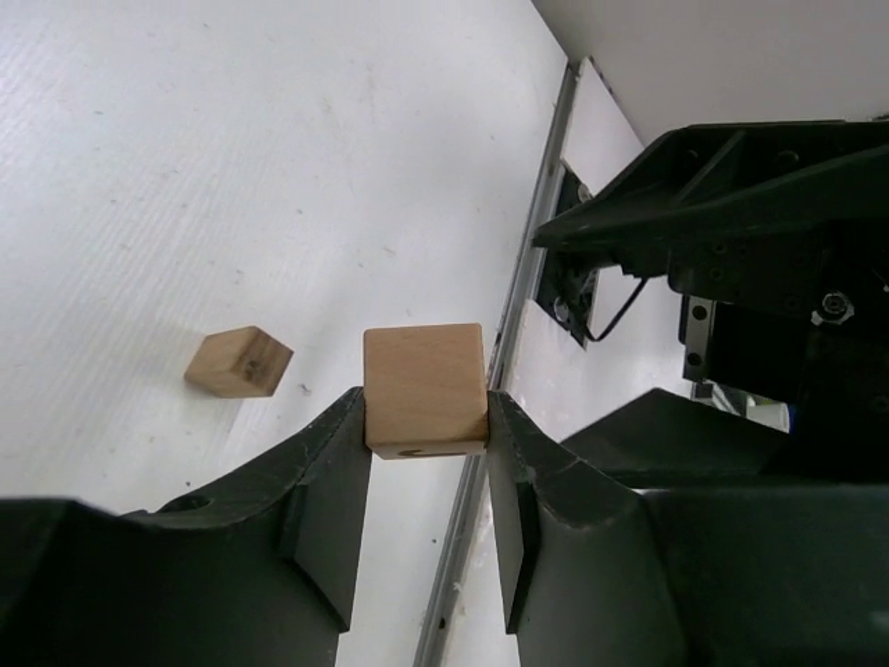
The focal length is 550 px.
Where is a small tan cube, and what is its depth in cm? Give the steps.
Location: (424, 371)
Endpoints: (366, 395), (485, 388)
Apparent span = sqrt((485 - 366)^2 + (395 - 388)^2) = 119 px
Physical span ≈ 2.9 cm
Distance from the camera = focal length * physical span / apparent span = 550 * 2.9 / 119 = 13.4 cm
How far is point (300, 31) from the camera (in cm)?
40.8
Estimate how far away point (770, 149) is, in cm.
16.5
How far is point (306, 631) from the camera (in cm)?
8.0
